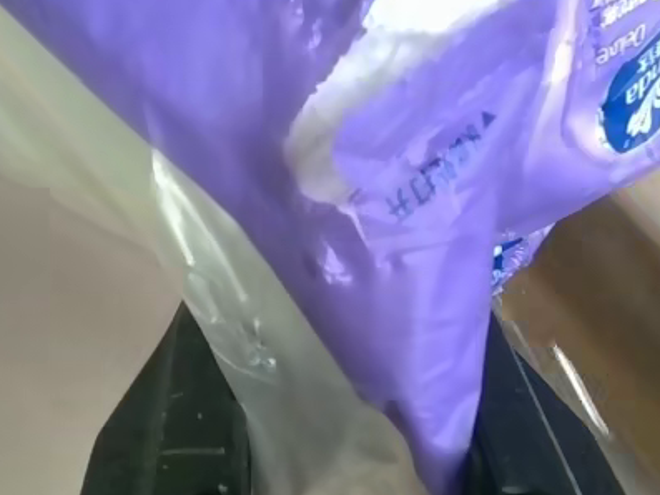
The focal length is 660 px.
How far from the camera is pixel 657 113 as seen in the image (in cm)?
9.4

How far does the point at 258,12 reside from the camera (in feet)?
0.187

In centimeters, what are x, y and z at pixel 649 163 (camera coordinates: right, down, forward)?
(4.4, -1.2, 9.5)

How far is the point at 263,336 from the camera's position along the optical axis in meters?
0.060

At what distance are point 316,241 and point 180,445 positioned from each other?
2.3cm

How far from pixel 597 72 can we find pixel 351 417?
0.052m

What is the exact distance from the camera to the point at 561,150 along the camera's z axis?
0.079m

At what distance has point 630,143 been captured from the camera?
3.58 inches

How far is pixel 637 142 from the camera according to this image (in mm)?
92

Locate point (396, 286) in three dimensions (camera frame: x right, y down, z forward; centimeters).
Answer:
(0.6, 0.3, 5.6)

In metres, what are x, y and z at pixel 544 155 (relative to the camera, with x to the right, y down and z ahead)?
(0.024, -0.010, 0.077)

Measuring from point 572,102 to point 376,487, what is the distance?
49 mm

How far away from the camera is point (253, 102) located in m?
0.056

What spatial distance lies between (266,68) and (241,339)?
0.025 metres

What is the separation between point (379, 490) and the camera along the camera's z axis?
0.211 ft

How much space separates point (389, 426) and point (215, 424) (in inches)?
0.63

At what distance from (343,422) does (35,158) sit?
43 mm

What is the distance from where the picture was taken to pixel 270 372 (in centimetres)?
6.2
